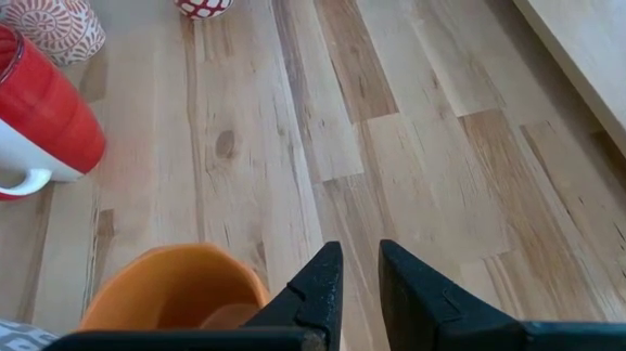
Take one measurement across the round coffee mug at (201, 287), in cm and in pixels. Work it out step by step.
Physical size: about 7.5 cm
Edge pixels: (103, 287), (264, 287)
Size in the image = 264 - 103 = 161 px
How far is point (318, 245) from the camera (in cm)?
26.0
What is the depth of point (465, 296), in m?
0.070
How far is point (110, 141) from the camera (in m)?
0.322
